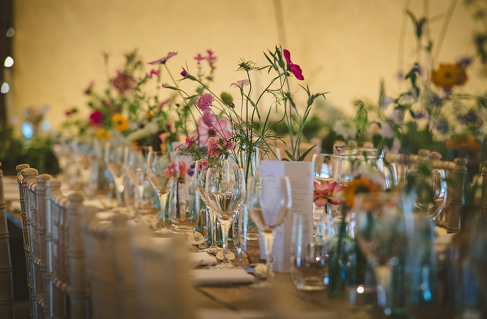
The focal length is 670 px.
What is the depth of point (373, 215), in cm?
100.7
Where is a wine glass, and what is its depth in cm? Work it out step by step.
Position in the image: (268, 210)
Opposite edges: (266, 285), (269, 176)
Apparent size = sqrt((269 - 266)**2 + (285 - 176)**2) = 109 px
Physical size ~ 19.0 cm
Depth = focal length * physical size / apparent size = 670 * 19.0 / 109 = 116.8 cm
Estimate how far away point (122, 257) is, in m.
0.994
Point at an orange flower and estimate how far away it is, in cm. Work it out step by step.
Position in the image: (360, 189)
Opposite edges: (343, 195), (376, 186)
Apparent size = sqrt((376 - 343)**2 + (195 - 186)**2) = 34 px
Physical size ~ 5.6 cm
Depth = focal length * physical size / apparent size = 670 * 5.6 / 34 = 110.4 cm
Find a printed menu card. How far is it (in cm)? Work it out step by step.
Position in the image: (298, 206)
Opposite edges: (283, 271), (296, 161)
Apparent size = sqrt((296 - 283)**2 + (271 - 161)**2) = 111 px
Physical size ~ 21.0 cm
Depth = focal length * physical size / apparent size = 670 * 21.0 / 111 = 126.8 cm
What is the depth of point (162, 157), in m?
1.647
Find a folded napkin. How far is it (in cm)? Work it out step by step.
Position in the image: (220, 276)
Opposite edges: (189, 276), (253, 277)
Apparent size = sqrt((253 - 189)**2 + (277 - 276)**2) = 64 px
Physical size ~ 11.4 cm
Depth = focal length * physical size / apparent size = 670 * 11.4 / 64 = 119.3 cm
